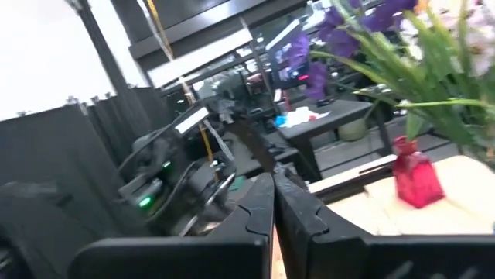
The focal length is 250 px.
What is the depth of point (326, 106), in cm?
155.8
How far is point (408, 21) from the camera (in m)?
0.203
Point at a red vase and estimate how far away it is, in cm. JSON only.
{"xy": [418, 188], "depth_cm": 40.3}
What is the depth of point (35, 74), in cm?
252.0
